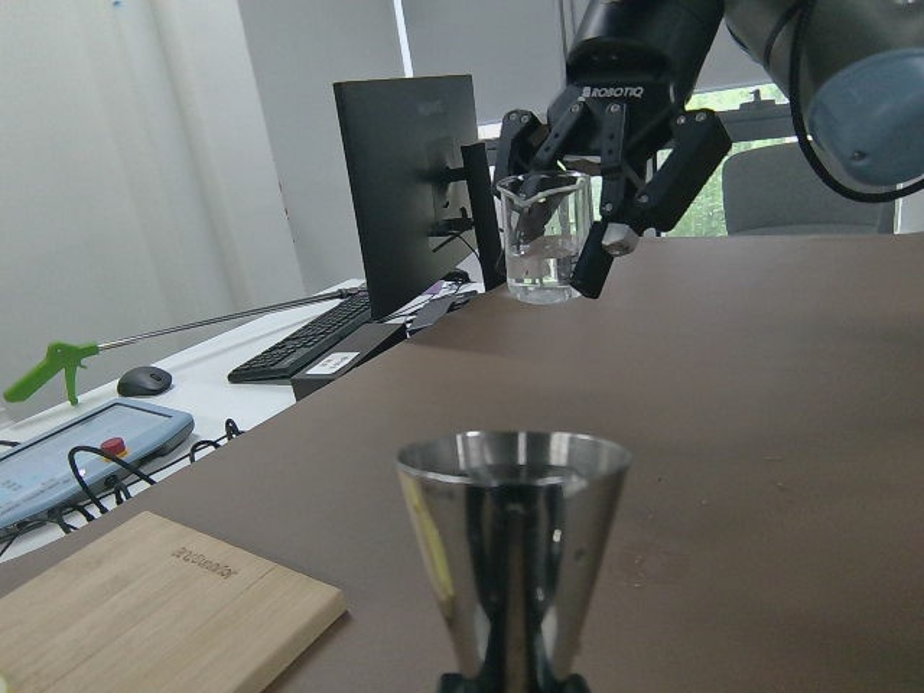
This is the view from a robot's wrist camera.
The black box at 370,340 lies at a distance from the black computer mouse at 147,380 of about 43.6 centimeters.
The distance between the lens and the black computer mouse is 120.7 centimeters.
